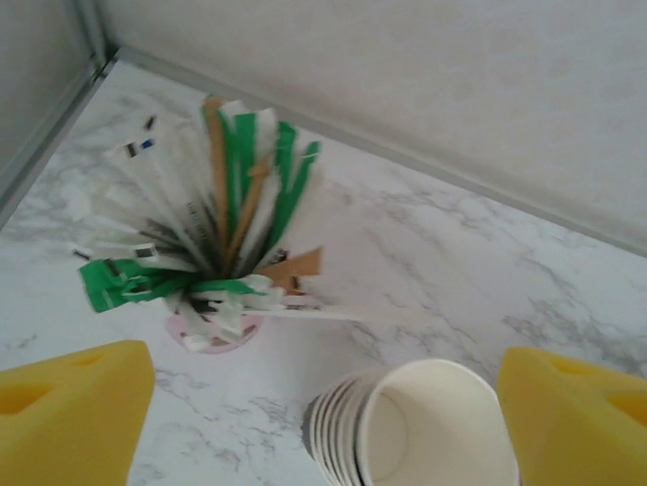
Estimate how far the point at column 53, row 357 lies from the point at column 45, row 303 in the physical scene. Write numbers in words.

five centimetres

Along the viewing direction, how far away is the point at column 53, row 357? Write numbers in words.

thirty-six centimetres

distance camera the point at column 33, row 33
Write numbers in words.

forty centimetres

